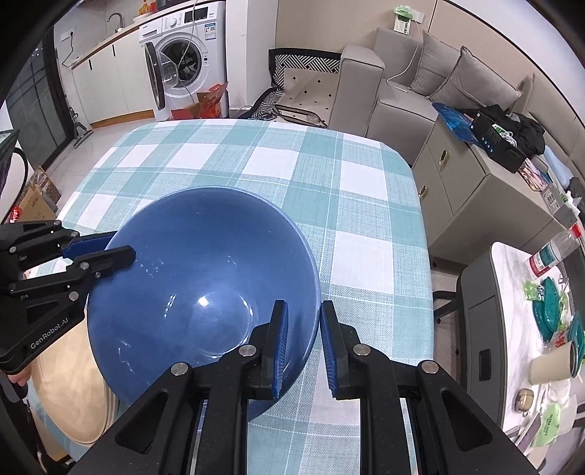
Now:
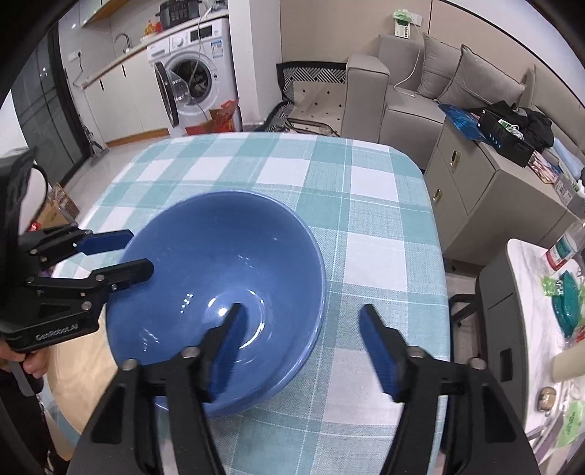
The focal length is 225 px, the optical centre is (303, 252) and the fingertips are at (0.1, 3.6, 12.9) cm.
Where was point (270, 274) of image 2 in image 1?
[256, 275]
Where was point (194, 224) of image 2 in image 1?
[178, 221]
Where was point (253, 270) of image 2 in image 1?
[238, 270]
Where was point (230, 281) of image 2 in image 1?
[215, 281]
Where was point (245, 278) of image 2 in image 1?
[230, 278]
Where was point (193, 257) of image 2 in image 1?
[175, 255]
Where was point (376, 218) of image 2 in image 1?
[364, 217]
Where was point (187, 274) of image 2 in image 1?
[168, 273]
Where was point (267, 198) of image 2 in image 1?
[256, 196]
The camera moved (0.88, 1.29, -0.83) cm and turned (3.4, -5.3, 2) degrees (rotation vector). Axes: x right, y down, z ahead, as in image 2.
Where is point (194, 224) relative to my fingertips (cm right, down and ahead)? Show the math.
Match in image 1: (178, 221)
Lens distortion: large, but it mostly cancels out here
Without the rotation = (178, 221) rotated by (-3.4, 5.3, -2) degrees = (204, 239)
Shift in y = 239 − 224 = 15 px
Pixels from centre = 239 − 252 = -13 px
Depth = (focal length × move down − pixels from centre × move ahead) / shift = (225 × 1.29 − (-13) × (-0.83)) / 15 = (290.25 − 10.79) / 15 = 279.46 / 15 = 18.6 cm
Right of the camera ≈ -9.9 cm
Down from the camera ≈ -2.6 cm
From the fingertips = (right, down, depth) − fingertips = (-9.9, -2.6, 18.6) − (0.1, 3.6, 12.9) = (-10.0, -6.2, 5.7) cm
Would the fingertips close on that exact spot? no
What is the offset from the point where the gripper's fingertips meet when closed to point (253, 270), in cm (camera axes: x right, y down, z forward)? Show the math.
Match in image 1: (238, 270)
Lens distortion: small
Without the rotation = (238, 270) rotated by (-3.4, 5.3, -2) degrees = (261, 285)
Shift in y = 285 − 270 = 15 px
Pixels from centre = 285 − 252 = 33 px
Depth = (focal length × move down − pixels from centre × move ahead) / shift = (225 × 1.29 − 33 × (-0.83)) / 15 = (290.25 − (-27.39)) / 15 = 317.64 / 15 = 21.2 cm
Right of the camera = (x − centre x) × depth / focal length = (253 − 303) × 21.2 / 225 = -4.7 cm
Down from the camera = (y − centre y) × depth / focal length = (270 − 252) × 21.2 / 225 = 1.7 cm
From the fingertips = (right, down, depth) − fingertips = (-4.7, 1.7, 21.2) − (0.1, 3.6, 12.9) = (-4.8, -1.9, 8.3) cm
Would the fingertips close on that exact spot? no
